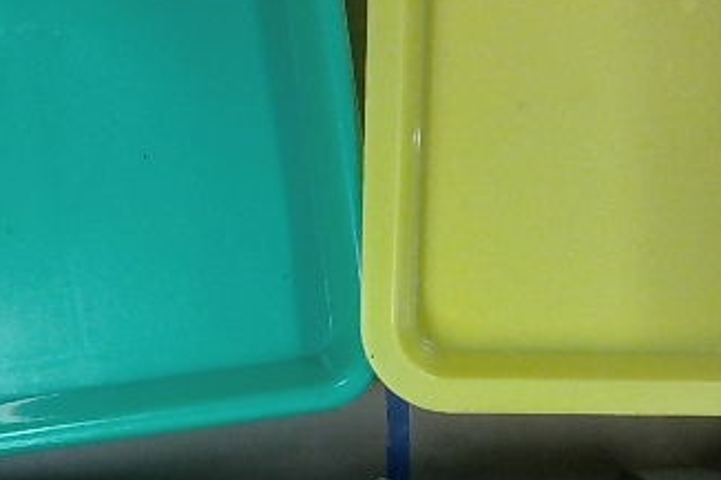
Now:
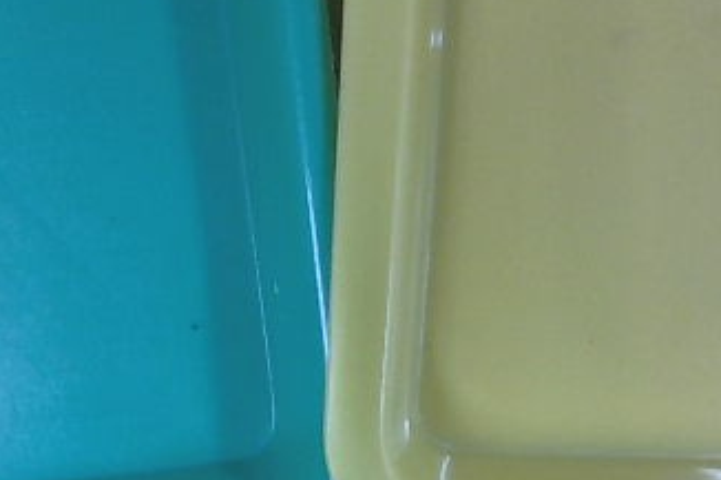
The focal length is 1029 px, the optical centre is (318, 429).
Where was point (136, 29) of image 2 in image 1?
[253, 114]
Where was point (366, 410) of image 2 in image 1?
[383, 313]
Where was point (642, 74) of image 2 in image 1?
[533, 128]
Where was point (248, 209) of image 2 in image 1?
[315, 209]
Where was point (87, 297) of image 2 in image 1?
[225, 262]
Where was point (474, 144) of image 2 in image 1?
[441, 170]
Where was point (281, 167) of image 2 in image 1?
[334, 183]
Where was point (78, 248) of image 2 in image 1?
[220, 235]
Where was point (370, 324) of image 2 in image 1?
[384, 264]
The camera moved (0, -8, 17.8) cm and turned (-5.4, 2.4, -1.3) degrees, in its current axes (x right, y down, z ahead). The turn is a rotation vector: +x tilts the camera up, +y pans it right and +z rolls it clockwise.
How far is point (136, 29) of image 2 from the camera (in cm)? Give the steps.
Same point in image 1: (253, 114)
Lens distortion: small
With the camera's turn undone = (253, 114) rotated by (5.4, -2.4, 1.3) degrees = (215, 1)
Disparity in x = 215 - 136 = 79 px
Pixels from centre = 215 - 318 = -103 px
Depth = (focal length * move right - pixels from centre * move ahead) / disparity = (1029 * 0 - (-103) * 17.8) / 79 = (0 - (-1833.4)) / 79 = 1833.4 / 79 = 23.2 cm
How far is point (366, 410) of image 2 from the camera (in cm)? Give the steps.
Same point in image 1: (383, 313)
Lens distortion: small
With the camera's turn undone = (383, 313) rotated by (5.4, -2.4, 1.3) degrees = (344, 215)
Disparity in y = 215 - 410 = -195 px
Pixels from centre = 215 - 429 = -214 px
Depth = (focal length * move down - pixels from centre * move ahead) / disparity = (1029 * (-8) - (-214) * 17.8) / (-195) = (-8232 - (-3809.2)) / (-195) = -4422.8 / (-195) = 22.7 cm
